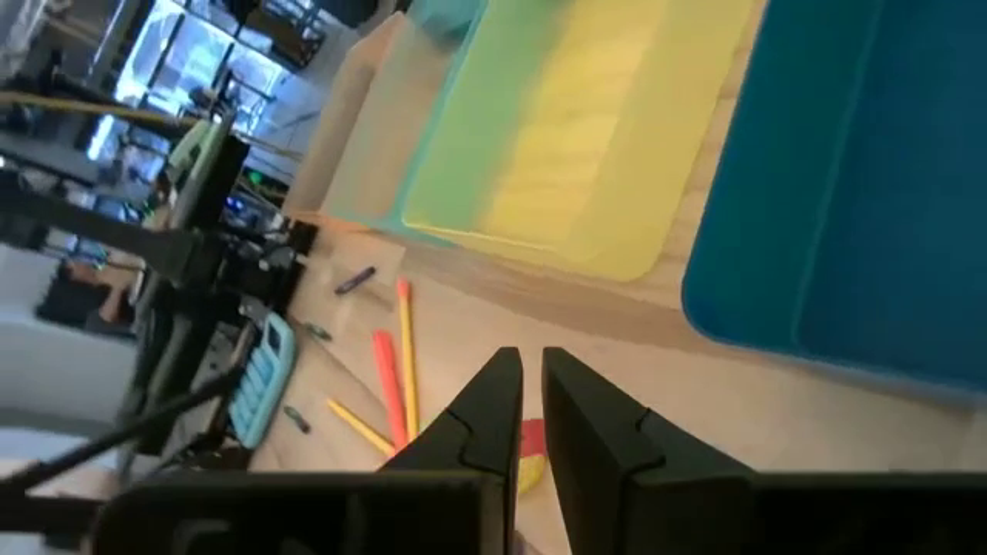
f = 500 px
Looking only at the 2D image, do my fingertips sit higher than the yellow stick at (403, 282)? No
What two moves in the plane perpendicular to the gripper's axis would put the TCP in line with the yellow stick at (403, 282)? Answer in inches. 4 inches to the left, then 4 inches down
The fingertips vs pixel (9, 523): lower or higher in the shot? Higher
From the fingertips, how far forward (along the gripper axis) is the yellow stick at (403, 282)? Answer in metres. About 0.34 metres
